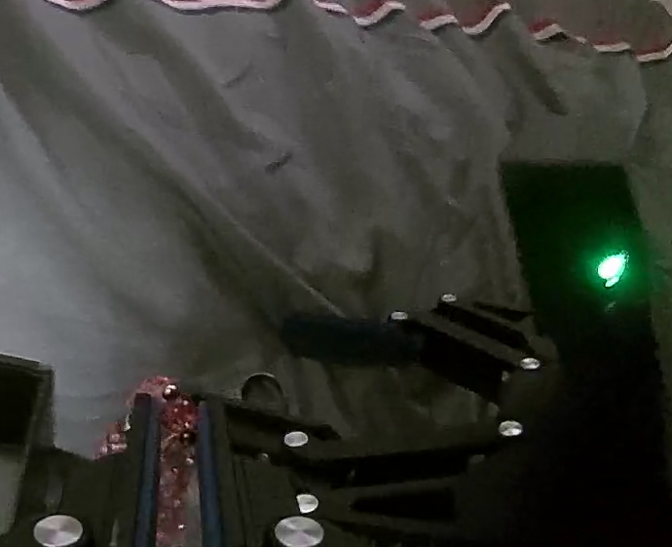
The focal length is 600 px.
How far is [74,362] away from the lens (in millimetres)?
202

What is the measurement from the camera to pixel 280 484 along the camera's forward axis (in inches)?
3.70

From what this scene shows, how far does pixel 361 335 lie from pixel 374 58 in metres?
0.211

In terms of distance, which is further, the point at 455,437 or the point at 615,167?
the point at 455,437

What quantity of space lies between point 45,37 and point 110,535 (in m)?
0.272

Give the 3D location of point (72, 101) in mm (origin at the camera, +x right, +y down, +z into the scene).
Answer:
(-119, -81, 251)

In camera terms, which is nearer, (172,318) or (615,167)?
(615,167)

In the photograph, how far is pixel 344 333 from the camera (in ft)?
0.784

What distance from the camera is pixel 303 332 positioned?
24.5 cm

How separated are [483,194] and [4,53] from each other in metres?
0.269

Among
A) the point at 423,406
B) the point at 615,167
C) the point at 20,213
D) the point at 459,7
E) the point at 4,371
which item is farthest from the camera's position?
the point at 459,7

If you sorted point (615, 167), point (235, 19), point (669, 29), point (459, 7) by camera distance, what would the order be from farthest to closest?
1. point (669, 29)
2. point (459, 7)
3. point (235, 19)
4. point (615, 167)

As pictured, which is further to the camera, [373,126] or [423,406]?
[373,126]

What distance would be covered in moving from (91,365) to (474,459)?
13.8 cm

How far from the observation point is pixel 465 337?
0.217 meters

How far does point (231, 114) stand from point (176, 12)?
9.2 cm

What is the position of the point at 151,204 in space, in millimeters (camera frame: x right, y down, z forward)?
(-77, -29, 242)

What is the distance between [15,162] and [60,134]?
26mm

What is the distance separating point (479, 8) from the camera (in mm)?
476

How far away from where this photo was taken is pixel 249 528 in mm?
83

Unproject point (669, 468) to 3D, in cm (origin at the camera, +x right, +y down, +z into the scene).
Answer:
(7.9, 4.2, 11.8)

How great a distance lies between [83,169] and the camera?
0.782 feet

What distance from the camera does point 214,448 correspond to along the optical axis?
0.100 m
